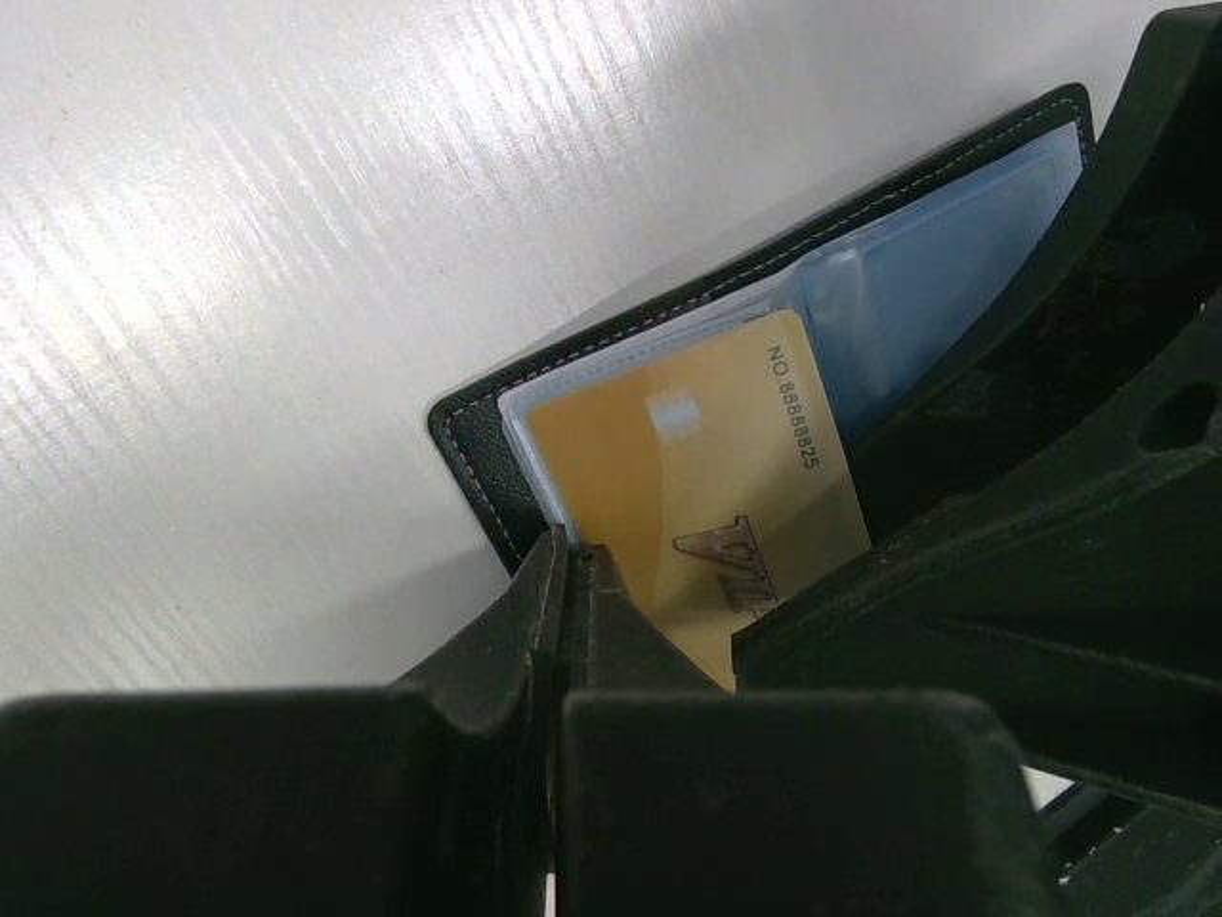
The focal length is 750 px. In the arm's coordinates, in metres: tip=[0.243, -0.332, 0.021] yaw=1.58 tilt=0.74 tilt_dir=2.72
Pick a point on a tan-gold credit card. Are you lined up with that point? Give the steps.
Tan-gold credit card: at (697, 463)
Spot straight below the gripper: (573, 551)
Error right in the image ≈ 0.022 m
Error up in the image ≈ 0.019 m
Image right, in the arm's axes = (cos(yaw), sin(yaw)) = (cos(1.58), sin(1.58)) = (-0.009, 1.000)
Image up, in the arm's axes = (-sin(yaw), cos(yaw)) = (-1.000, -0.009)
Move = error right * image right + error up * image up = 0.022 * (-0.009, 1.000) + 0.019 * (-1.000, -0.009) = (-0.019, 0.022) m
Goal = tip + move = (0.243, -0.332) + (-0.019, 0.022) = (0.224, -0.310) m
Distance to move = sqrt((-0.019)^2 + 0.022^2) = 0.029 m
Lined up (within 0.02 m)? 0.029 >= 0.02, so no
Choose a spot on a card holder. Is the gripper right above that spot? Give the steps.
Card holder: at (464, 421)
Spot straight below the gripper: (573, 551)
Error right in the image ≈ -0.022 m
Error up in the image ≈ 0.028 m
Image right, in the arm's axes = (cos(yaw), sin(yaw)) = (cos(1.58), sin(1.58)) = (-0.009, 1.000)
Image up, in the arm's axes = (-sin(yaw), cos(yaw)) = (-1.000, -0.009)
Move = error right * image right + error up * image up = -0.022 * (-0.009, 1.000) + 0.028 * (-1.000, -0.009) = (-0.028, -0.022) m
Goal = tip + move = (0.243, -0.332) + (-0.028, -0.022) = (0.215, -0.354) m
Distance to move = sqrt((-0.028)^2 + (-0.022)^2) = 0.036 m
Lined up (within 0.02 m)? 0.036 >= 0.02, so no
